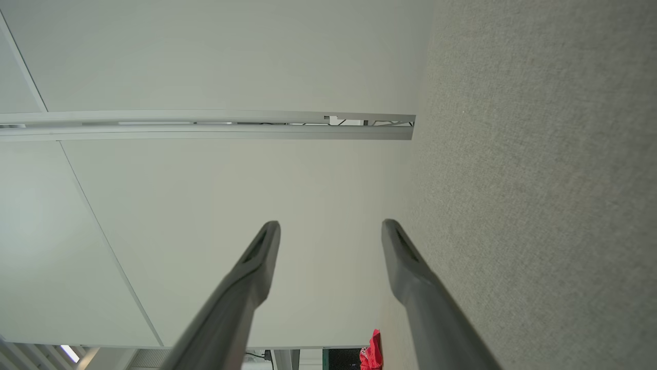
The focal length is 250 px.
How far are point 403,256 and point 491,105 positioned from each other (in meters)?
0.170

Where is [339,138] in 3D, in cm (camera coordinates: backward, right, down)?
(-68.7, 2.9, -18.3)

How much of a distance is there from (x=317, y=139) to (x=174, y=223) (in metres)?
0.536

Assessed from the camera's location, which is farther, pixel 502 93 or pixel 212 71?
pixel 212 71

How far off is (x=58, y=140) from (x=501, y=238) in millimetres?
1018

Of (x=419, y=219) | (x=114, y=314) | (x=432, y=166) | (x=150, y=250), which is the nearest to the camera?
(x=432, y=166)

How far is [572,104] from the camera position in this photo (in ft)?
0.407

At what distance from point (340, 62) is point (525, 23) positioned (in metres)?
0.507

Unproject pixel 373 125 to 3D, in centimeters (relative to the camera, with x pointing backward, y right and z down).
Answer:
(-67.6, 12.1, -21.6)

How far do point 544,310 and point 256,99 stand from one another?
2.216 feet

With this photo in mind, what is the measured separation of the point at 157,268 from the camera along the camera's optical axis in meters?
0.889

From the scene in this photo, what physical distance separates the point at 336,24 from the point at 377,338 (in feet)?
2.378

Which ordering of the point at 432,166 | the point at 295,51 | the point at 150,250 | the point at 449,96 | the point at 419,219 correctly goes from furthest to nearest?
1. the point at 150,250
2. the point at 295,51
3. the point at 419,219
4. the point at 432,166
5. the point at 449,96

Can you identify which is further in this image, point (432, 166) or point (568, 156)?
point (432, 166)

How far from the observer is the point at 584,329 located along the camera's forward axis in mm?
116

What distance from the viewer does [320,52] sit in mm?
587

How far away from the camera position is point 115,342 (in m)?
1.093

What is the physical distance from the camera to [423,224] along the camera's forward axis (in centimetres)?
30.8

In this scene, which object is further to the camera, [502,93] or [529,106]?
[502,93]

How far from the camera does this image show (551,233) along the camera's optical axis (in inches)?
5.34

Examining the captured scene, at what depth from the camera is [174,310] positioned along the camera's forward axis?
3.265 ft

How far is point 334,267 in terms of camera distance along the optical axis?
35.67 inches

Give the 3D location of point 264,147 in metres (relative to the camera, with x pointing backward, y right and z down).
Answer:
(-0.698, -0.179, -0.162)
